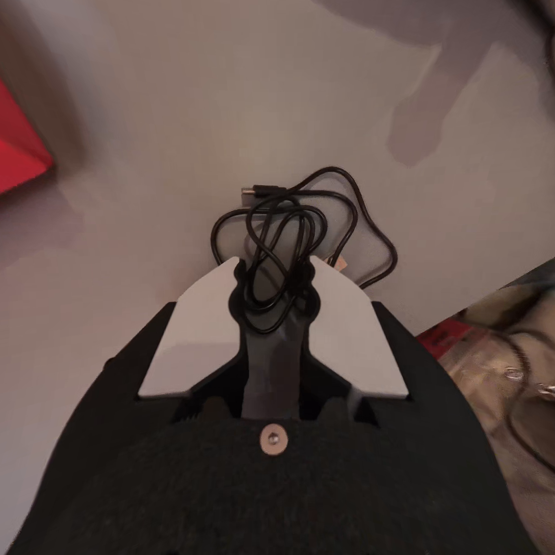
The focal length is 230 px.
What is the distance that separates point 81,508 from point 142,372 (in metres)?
0.030

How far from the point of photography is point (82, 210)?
0.135 m

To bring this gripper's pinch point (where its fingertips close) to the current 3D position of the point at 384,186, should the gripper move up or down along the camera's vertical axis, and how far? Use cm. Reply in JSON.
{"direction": "up", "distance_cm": 5.1}

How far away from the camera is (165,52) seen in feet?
0.447

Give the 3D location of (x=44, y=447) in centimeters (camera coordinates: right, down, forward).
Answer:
(-13.8, 10.1, 13.8)

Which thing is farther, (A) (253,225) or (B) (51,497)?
(A) (253,225)

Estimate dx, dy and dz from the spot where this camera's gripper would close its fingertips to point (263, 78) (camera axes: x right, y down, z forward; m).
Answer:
(-0.007, -0.112, 0.000)

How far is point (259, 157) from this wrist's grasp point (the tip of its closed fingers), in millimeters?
65

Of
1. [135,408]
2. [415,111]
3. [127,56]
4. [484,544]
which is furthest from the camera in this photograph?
[415,111]

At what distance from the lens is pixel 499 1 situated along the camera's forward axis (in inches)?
6.22

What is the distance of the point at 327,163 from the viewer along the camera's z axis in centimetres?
15.0

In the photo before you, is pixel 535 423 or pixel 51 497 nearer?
pixel 51 497

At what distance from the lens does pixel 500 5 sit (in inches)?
6.24

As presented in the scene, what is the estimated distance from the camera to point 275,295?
0.147 metres

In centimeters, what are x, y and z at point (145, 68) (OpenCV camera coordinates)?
(-7.7, -12.2, 13.5)

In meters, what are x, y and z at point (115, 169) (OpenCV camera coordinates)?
(-0.095, -0.063, 0.136)

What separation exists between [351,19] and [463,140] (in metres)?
0.107

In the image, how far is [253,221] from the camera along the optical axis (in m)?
0.146

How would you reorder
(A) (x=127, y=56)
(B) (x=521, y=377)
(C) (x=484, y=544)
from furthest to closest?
(B) (x=521, y=377), (A) (x=127, y=56), (C) (x=484, y=544)

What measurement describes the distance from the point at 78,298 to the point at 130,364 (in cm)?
10.1

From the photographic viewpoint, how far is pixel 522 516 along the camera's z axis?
13.9 centimetres

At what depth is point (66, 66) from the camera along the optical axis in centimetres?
13.1

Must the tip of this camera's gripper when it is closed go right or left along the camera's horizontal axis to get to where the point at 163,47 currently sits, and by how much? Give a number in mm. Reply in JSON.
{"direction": "left", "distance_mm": 65}

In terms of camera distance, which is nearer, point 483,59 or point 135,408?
point 135,408

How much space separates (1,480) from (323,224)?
244 mm

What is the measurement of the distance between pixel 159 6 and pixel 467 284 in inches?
10.24

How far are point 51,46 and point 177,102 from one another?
0.071 m
